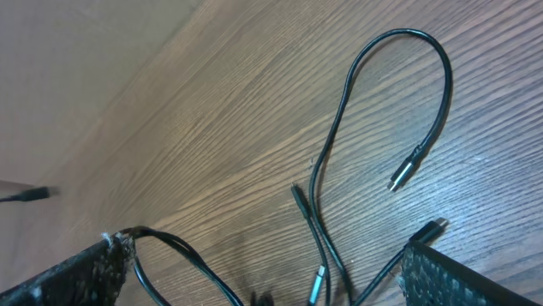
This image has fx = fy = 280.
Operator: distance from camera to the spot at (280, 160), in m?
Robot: about 0.314 m
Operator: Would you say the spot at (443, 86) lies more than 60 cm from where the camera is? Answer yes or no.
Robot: no
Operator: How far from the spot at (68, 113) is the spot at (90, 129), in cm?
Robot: about 5.9 cm
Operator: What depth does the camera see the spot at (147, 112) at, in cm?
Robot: about 54.2 cm
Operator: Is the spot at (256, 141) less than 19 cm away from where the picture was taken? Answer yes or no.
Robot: no
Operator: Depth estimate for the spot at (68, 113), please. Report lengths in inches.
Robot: about 27.0 in
